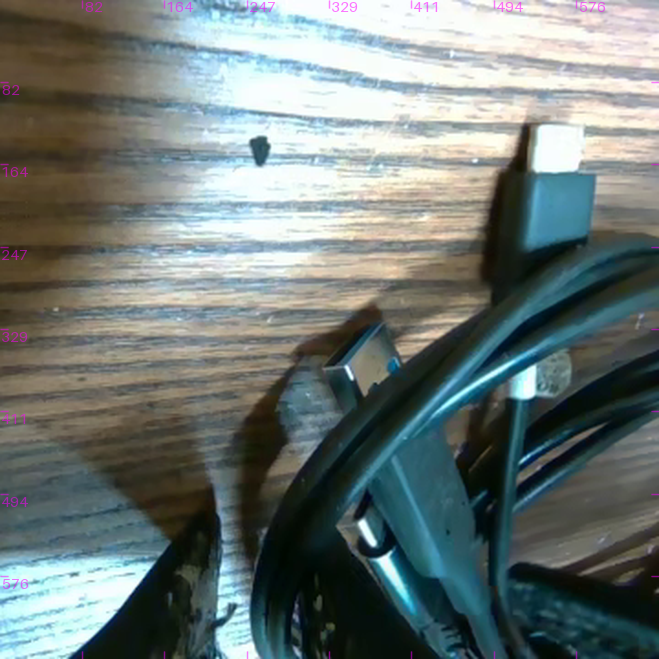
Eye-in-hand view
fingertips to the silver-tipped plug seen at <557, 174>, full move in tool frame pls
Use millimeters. right 40, up 56, forward 11
